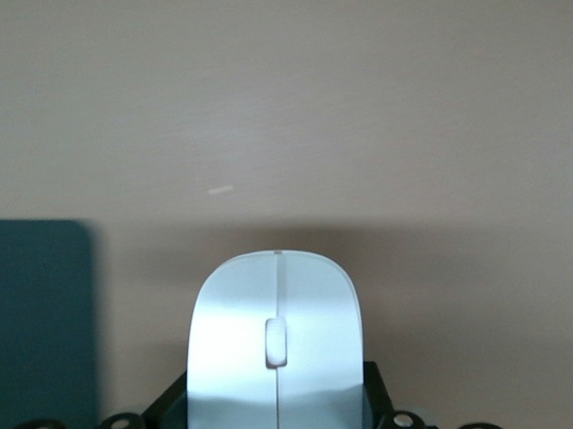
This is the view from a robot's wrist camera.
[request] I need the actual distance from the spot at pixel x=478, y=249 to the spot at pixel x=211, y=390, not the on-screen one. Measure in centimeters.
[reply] 15.3 centimeters.
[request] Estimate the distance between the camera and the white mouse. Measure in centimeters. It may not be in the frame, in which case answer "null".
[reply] 13.3 centimeters.
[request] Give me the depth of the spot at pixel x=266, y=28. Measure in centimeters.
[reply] 20.5 centimeters.
